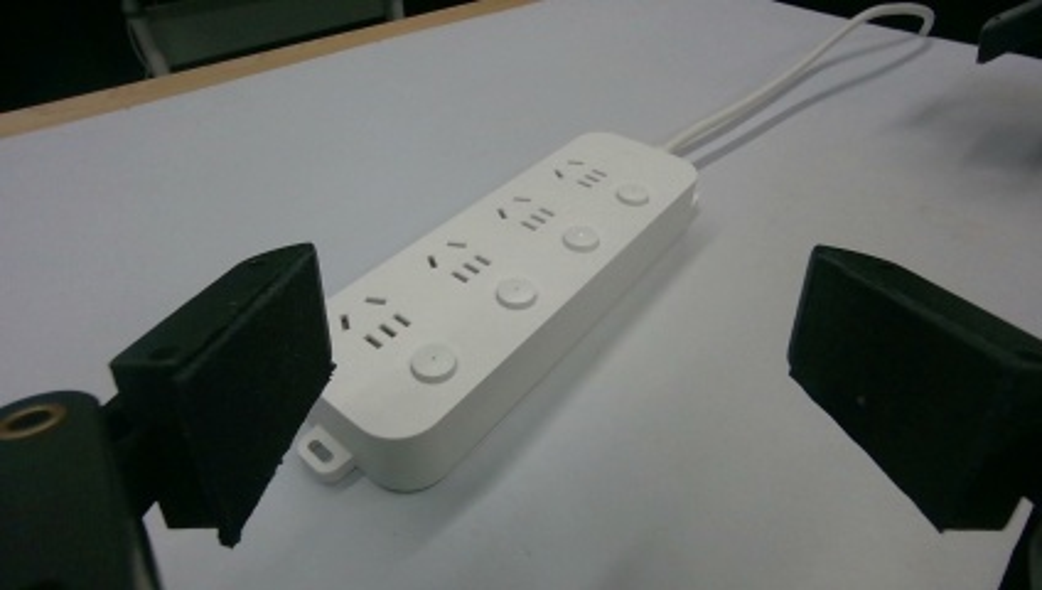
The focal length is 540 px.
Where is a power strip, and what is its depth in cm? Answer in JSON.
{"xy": [460, 318], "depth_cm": 18.7}
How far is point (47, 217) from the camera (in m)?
0.286
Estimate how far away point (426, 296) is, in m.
0.195
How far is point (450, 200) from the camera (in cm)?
29.7
